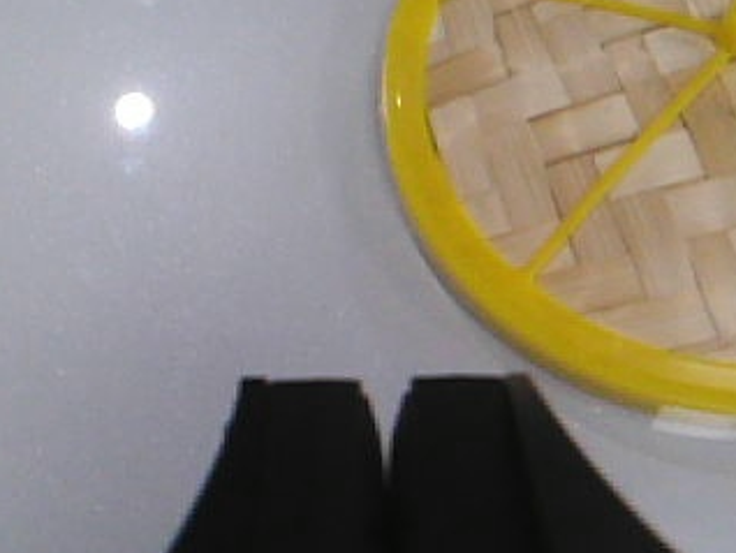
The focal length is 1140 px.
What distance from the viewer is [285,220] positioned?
0.372 metres

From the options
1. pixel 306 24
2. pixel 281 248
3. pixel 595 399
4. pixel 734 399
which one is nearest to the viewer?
pixel 734 399

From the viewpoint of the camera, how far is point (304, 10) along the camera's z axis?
401mm

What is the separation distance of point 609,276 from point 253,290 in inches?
4.38

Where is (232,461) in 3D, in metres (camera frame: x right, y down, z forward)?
(-0.012, 0.016, 0.102)

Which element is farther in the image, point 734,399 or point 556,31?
point 556,31

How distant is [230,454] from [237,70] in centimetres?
30.4

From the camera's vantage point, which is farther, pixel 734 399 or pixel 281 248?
pixel 281 248

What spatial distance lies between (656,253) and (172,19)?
0.190m

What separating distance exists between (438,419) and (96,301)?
0.886 feet

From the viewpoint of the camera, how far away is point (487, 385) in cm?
11.6

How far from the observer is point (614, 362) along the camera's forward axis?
0.325m

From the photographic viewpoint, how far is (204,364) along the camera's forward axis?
1.167ft

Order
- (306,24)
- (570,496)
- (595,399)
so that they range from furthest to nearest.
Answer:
1. (306,24)
2. (595,399)
3. (570,496)

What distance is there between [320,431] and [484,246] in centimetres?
23.7

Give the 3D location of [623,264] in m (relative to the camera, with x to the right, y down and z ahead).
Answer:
(0.074, -0.003, 0.330)

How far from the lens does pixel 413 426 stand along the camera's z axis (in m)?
0.111

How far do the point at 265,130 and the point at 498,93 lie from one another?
0.082 metres

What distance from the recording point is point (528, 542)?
0.311ft

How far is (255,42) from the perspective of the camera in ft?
1.302

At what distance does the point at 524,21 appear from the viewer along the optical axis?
1.185 ft

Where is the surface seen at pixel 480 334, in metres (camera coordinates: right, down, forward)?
(0.035, 0.018, 0.354)

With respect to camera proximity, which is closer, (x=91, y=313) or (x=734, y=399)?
(x=734, y=399)
